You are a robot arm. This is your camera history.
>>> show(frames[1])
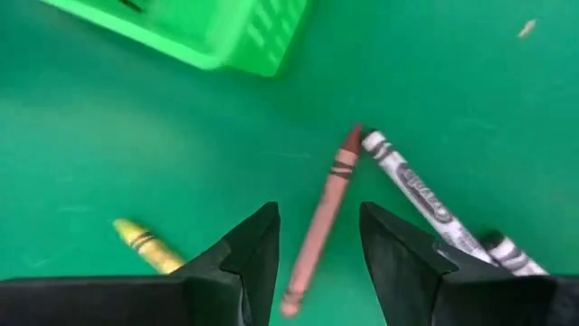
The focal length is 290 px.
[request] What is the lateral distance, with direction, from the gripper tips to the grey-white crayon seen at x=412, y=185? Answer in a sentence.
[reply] The side offset from the fingertips to the grey-white crayon seen at x=412, y=185 works out to 3.8 cm right.
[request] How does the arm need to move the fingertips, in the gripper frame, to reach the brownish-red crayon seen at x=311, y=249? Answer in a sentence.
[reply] The end effector reaches the brownish-red crayon seen at x=311, y=249 with its fingertips after moving 0.1 cm left, 2.4 cm down and 1.3 cm forward.
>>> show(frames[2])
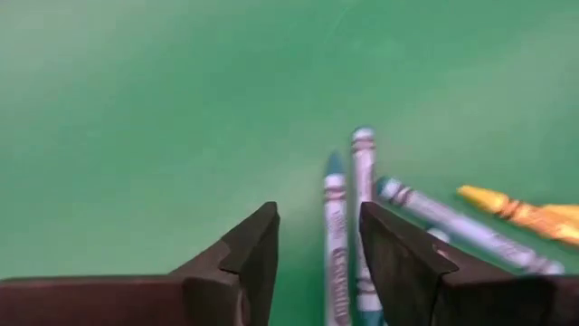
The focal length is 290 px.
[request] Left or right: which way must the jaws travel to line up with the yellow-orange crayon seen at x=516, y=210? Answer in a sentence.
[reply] The yellow-orange crayon seen at x=516, y=210 lies to the gripper's right.
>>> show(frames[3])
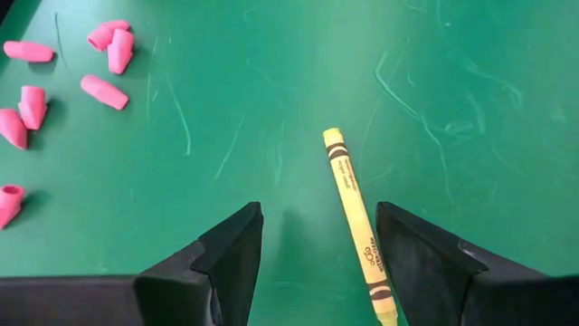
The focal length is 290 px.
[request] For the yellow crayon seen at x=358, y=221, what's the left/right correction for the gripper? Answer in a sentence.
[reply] The lateral offset of the yellow crayon seen at x=358, y=221 from the gripper fingertips is 1.8 cm right.
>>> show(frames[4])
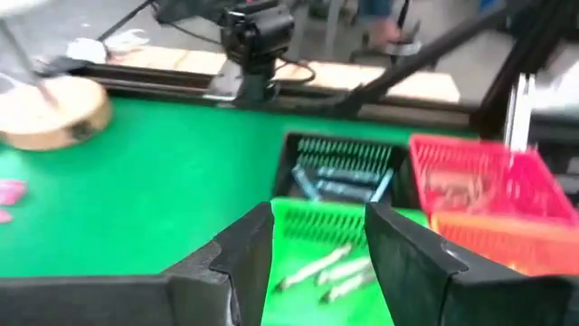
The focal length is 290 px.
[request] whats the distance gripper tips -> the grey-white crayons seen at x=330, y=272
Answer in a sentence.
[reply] Right now, the grey-white crayons seen at x=330, y=272 is 20.1 cm from the gripper tips.
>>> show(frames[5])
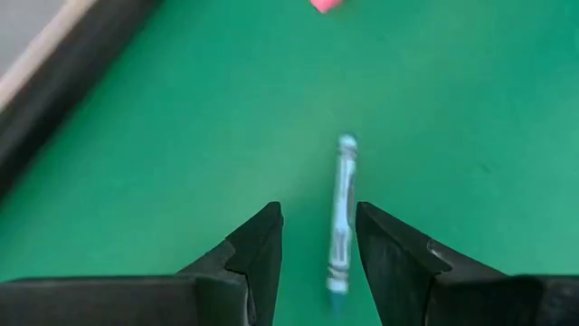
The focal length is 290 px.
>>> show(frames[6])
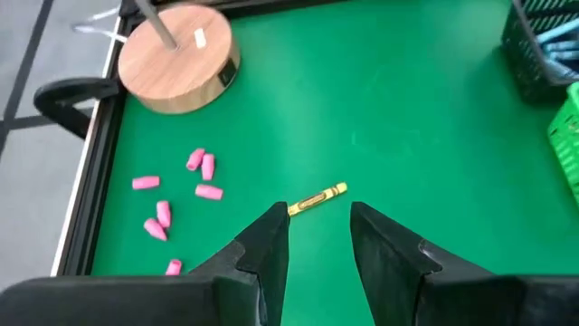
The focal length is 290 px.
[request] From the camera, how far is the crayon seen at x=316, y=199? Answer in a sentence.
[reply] Measured from the camera, the crayon seen at x=316, y=199 is 28.0 cm away.
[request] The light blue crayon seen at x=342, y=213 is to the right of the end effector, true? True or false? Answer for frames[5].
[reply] True
